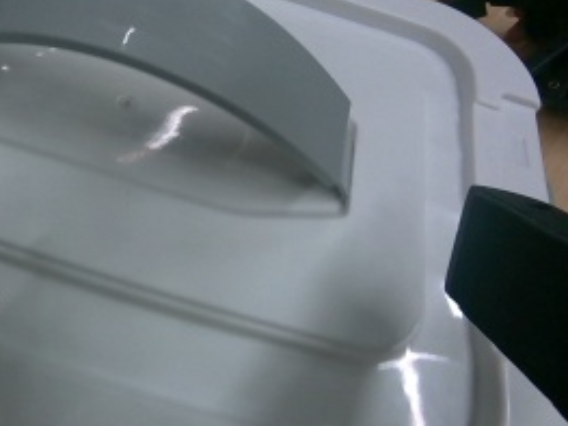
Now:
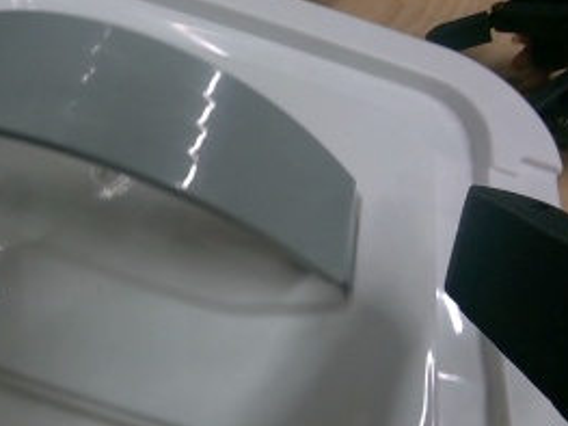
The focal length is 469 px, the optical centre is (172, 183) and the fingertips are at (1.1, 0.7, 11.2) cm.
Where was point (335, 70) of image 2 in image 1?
[333, 24]
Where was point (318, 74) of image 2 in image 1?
[317, 28]
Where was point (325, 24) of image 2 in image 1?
out of view
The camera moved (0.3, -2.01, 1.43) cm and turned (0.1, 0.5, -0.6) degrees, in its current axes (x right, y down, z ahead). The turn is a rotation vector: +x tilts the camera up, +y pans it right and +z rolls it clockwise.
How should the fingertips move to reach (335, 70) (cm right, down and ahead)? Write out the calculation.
Same point in image 1: (333, 24)
Lens distortion: small
With the camera's turn undone = (333, 24) rotated by (-0.1, -0.5, 0.6) degrees = (330, 27)
Parallax in y = 27 - 70 = -43 px
Pixels from centre = 27 - 183 = -156 px
Depth = (focal length × move down - pixels from centre × move ahead) / parallax = (469 × (-2.01) - (-156) × 1.43) / (-43) = (-942.69 - (-223.08)) / (-43) = -719.61 / (-43) = 16.7 cm
Right of the camera = (x - centre x) × depth / focal length = (335 - 172) × 16.7 / 469 = 5.8 cm
Down from the camera = (y - centre y) × depth / focal length = (70 - 183) × 16.7 / 469 = -4.0 cm
From the fingertips = (right, down, depth) - fingertips = (5.8, -4.0, 16.7) - (1.1, 0.7, 11.2) = (4.7, -4.7, 5.5) cm
Between the fingers? no
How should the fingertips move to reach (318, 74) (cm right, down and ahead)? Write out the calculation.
Same point in image 1: (317, 28)
Lens distortion: small
With the camera's turn undone = (317, 28) rotated by (-0.1, -0.5, 0.6) degrees = (314, 31)
Parallax in y = 31 - 74 = -43 px
Pixels from centre = 31 - 183 = -152 px
Depth = (focal length × move down - pixels from centre × move ahead) / parallax = (469 × (-2.01) - (-152) × 1.43) / (-43) = (-942.69 - (-217.36)) / (-43) = -725.33 / (-43) = 16.9 cm
Right of the camera = (x - centre x) × depth / focal length = (318 - 172) × 16.9 / 469 = 5.3 cm
Down from the camera = (y - centre y) × depth / focal length = (74 - 183) × 16.9 / 469 = -3.9 cm
From the fingertips = (right, down, depth) - fingertips = (5.3, -3.9, 16.9) - (1.1, 0.7, 11.2) = (4.2, -4.6, 5.7) cm
Between the fingers? no
